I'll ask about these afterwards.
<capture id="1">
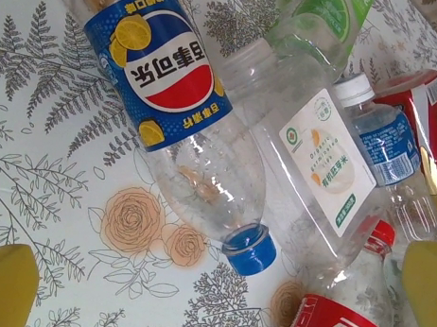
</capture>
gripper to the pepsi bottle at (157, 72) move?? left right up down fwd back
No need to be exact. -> It's 0.03 m left, 0.01 m up and 0.11 m forward.
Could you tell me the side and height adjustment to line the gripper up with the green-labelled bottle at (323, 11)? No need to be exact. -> Just 0.08 m right and 0.03 m up.
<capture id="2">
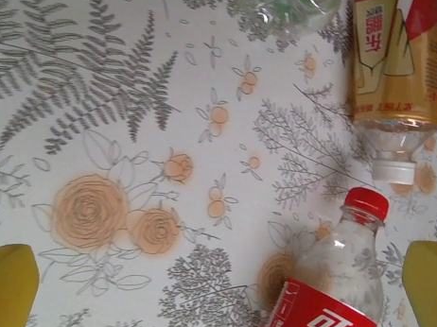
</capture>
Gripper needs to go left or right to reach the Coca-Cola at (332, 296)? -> I'm going with right.
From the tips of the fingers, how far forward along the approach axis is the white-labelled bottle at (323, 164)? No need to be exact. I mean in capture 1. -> 0.15 m more.
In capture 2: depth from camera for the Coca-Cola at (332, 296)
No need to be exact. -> The depth is 0.22 m.
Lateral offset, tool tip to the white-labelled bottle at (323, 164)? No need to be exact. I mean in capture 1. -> About 0.07 m right.
